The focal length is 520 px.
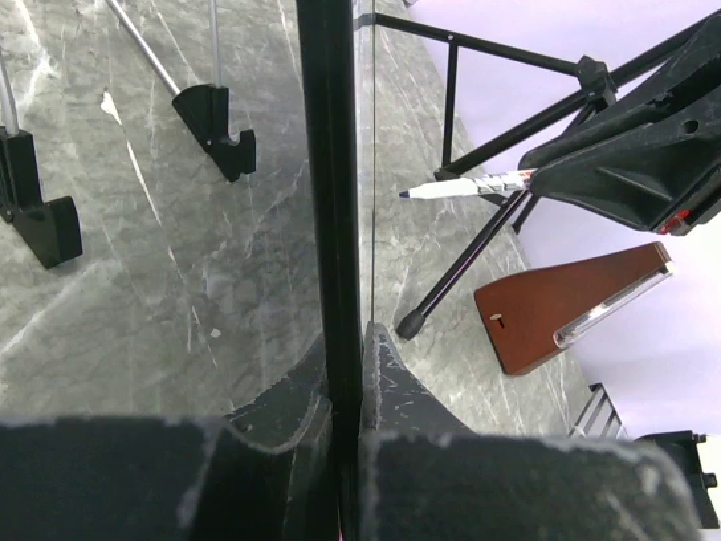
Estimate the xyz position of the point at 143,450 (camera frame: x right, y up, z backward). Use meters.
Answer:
(-0.014, -0.011, -0.033)

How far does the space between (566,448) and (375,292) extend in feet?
1.43

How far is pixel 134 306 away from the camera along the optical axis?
0.969 feet

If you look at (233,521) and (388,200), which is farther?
(388,200)

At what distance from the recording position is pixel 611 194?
0.919 feet

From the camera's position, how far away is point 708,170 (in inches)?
10.19

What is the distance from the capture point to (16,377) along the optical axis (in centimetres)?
24.0

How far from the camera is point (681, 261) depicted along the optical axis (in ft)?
2.35

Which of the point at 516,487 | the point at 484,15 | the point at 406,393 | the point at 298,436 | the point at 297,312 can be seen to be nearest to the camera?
the point at 516,487

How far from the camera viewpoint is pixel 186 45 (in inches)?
16.41

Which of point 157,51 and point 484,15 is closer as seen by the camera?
point 157,51

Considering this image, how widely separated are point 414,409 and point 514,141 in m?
0.54

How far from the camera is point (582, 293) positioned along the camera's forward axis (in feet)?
1.77

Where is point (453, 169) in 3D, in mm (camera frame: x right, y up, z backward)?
(114, 123, -625)

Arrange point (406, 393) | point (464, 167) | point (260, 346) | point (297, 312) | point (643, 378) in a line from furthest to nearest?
point (643, 378) → point (464, 167) → point (297, 312) → point (260, 346) → point (406, 393)

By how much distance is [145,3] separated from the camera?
0.40 metres

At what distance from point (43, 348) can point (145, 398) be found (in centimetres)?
5.5

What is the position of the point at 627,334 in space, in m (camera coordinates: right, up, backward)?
(0.408, -0.098, -0.772)

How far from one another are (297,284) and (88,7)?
23.9 cm

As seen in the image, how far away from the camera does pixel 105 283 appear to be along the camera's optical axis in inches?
11.37

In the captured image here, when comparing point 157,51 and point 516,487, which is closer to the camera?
point 516,487

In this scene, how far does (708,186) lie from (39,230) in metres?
0.34

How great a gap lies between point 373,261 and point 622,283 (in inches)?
10.22
